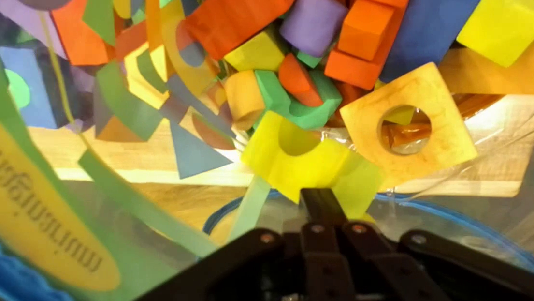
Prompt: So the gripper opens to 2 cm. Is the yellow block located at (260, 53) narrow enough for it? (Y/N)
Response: N.

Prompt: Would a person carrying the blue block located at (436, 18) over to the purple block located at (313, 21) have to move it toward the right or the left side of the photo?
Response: Left.

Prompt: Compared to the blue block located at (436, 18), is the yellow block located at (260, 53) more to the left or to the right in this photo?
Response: Left.

